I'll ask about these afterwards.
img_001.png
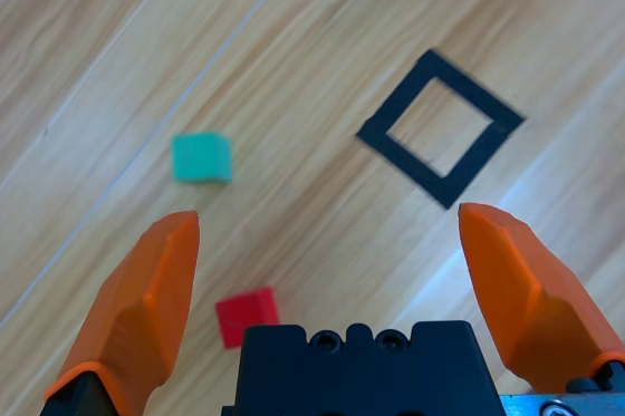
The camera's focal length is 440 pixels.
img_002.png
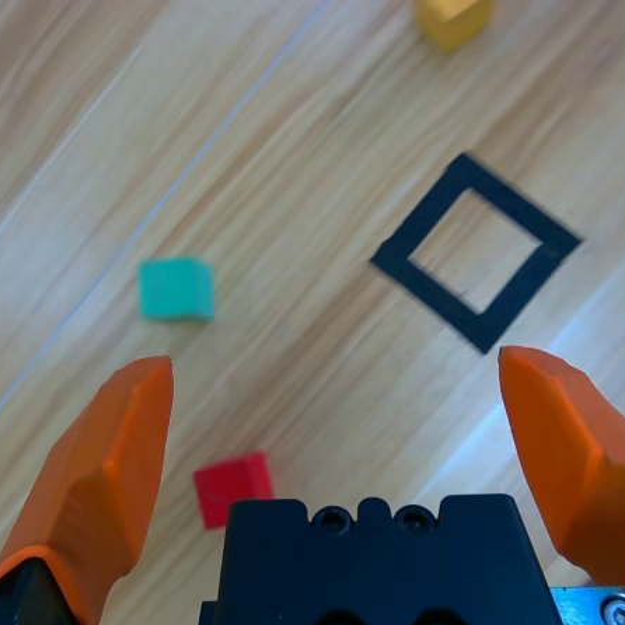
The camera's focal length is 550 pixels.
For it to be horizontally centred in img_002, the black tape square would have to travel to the left.
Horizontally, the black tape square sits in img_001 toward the right.
